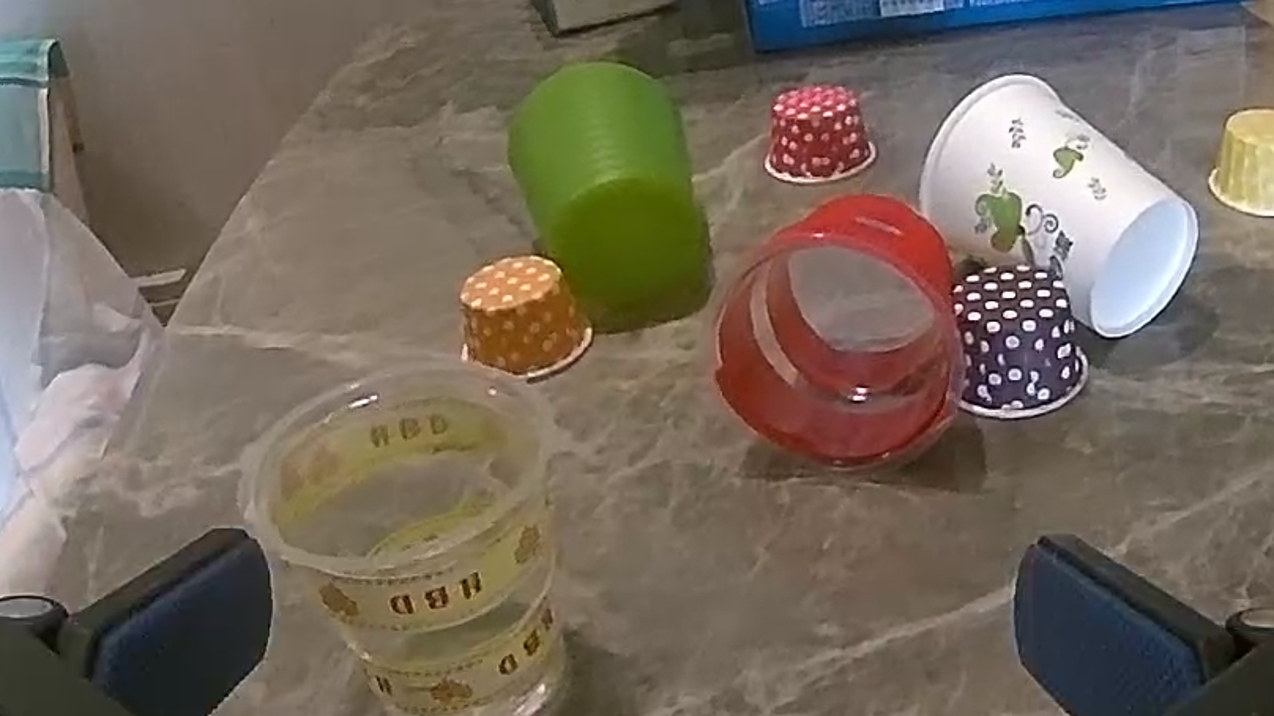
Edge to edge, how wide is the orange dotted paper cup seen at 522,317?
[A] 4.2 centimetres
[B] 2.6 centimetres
[A]

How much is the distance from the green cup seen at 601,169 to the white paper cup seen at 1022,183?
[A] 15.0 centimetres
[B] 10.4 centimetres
[A]

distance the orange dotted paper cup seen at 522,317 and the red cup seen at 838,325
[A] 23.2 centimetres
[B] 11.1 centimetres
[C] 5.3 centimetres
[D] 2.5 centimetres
[B]

